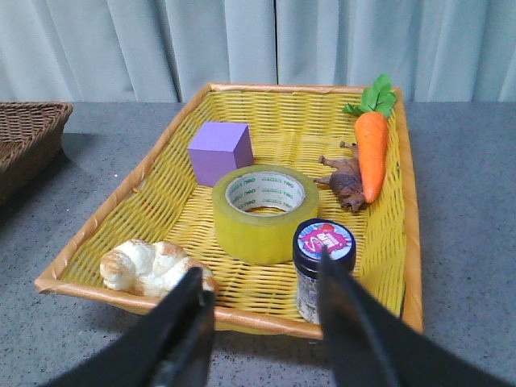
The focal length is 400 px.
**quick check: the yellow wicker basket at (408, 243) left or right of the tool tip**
Looks like right.

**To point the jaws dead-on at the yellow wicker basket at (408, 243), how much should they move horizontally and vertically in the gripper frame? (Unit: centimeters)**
You'd move 12.2 centimetres right and 9.0 centimetres down.

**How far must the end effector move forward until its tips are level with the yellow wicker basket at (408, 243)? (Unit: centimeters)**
The yellow wicker basket at (408, 243): 19.4 centimetres.

